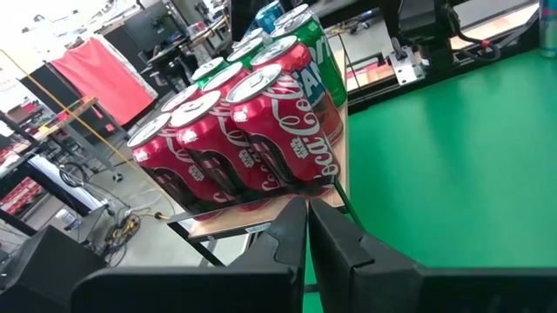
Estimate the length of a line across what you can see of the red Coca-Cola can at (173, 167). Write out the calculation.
Actual span ≈ 11.3 cm
Edge pixels: (144, 125), (203, 211)
Span in pixels = √((203 − 144)² + (211 − 125)²) = 104 px
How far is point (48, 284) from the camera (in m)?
1.713
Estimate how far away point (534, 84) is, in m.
0.442
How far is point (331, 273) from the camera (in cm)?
7.4
